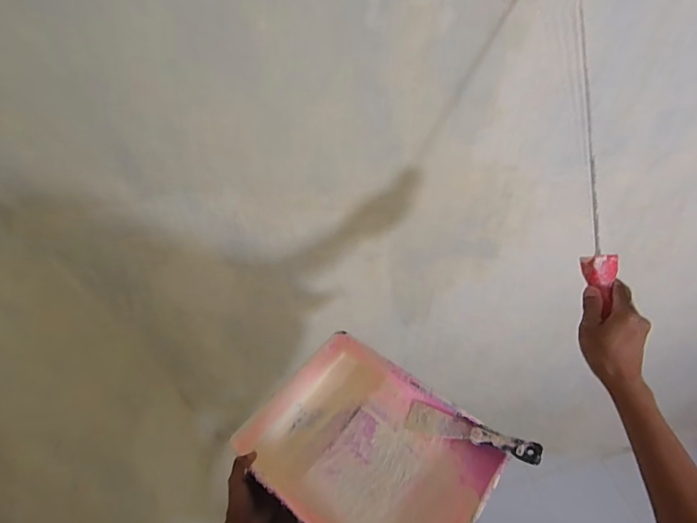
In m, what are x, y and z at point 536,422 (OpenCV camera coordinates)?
(0.888, 0.759, 1.860)

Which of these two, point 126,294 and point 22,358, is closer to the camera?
point 22,358

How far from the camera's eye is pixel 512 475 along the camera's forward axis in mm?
1963

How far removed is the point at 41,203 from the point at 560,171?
1179mm

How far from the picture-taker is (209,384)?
1.38 m

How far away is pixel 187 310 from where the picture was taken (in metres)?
1.24

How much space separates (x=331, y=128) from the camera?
0.76 meters

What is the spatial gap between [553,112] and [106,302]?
1237mm

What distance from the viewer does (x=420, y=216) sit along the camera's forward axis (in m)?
0.92

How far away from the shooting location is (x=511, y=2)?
62.0cm

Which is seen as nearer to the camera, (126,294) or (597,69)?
(597,69)

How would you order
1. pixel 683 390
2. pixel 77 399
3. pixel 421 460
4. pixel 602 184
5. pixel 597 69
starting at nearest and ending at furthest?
1. pixel 421 460
2. pixel 597 69
3. pixel 602 184
4. pixel 77 399
5. pixel 683 390

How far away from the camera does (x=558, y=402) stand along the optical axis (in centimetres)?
181.5

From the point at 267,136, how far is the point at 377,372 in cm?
50.5

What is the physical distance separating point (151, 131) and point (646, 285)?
130.8 centimetres

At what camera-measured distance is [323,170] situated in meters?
0.83

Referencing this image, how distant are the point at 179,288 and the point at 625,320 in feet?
3.58

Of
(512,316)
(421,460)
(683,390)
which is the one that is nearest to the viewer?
(421,460)

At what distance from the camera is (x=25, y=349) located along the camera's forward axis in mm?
982

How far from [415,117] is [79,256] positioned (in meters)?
0.90

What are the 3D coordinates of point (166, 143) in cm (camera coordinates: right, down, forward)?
(-37.3, -24.2, 80.7)

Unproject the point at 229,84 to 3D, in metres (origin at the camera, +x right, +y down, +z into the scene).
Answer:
(-0.217, -0.323, 0.721)

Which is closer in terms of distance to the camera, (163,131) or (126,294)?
(163,131)
